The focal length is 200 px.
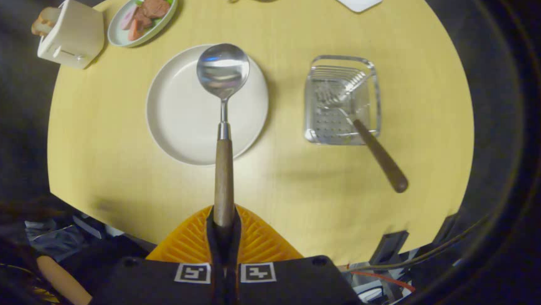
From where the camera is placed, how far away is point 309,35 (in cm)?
28.8

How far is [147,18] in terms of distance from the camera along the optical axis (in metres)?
0.297

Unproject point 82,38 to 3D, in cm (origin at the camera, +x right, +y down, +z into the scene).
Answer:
(-43.8, -31.3, 25.3)

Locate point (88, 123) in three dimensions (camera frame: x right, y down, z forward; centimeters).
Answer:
(-44.9, -7.3, 35.4)

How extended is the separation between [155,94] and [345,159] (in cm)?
33.5

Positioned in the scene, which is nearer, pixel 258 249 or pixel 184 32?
pixel 258 249

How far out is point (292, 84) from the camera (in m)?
0.296

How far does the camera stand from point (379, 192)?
0.927 feet

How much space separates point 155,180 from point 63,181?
16.75 inches

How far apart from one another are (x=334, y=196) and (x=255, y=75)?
236 millimetres

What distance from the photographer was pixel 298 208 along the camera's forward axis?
0.985ft

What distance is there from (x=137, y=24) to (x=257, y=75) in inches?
12.98

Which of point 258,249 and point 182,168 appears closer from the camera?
point 258,249

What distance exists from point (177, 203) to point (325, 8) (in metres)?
0.496

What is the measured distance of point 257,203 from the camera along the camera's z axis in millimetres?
309

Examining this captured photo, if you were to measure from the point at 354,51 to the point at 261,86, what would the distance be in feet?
0.591

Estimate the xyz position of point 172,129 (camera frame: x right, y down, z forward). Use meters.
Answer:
(-0.164, -0.043, 0.313)

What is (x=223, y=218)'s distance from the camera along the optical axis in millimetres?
120

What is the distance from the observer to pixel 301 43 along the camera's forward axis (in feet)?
0.953

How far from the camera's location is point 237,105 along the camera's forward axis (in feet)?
0.979
